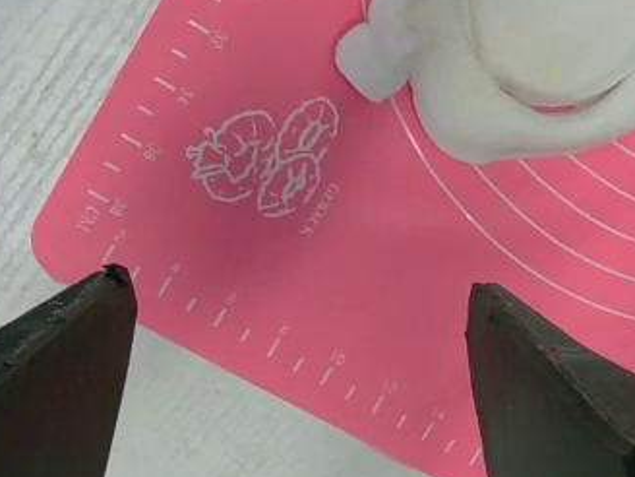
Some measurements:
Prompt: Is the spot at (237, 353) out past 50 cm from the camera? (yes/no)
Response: No

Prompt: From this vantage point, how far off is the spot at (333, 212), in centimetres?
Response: 25.6 cm

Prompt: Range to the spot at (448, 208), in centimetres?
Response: 26.0 cm

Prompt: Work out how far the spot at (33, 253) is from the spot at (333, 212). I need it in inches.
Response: 3.5 in

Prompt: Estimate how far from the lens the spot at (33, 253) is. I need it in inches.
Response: 9.8 in

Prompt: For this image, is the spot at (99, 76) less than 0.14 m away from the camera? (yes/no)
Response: No

